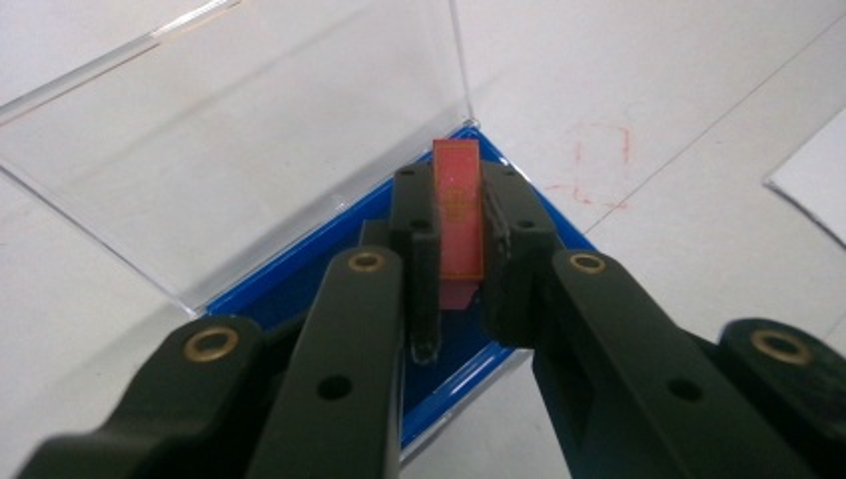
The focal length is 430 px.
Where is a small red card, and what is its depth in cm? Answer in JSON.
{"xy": [459, 204], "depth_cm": 10.9}
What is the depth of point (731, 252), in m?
0.18
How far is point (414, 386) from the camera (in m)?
0.15
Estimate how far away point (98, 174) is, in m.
0.19
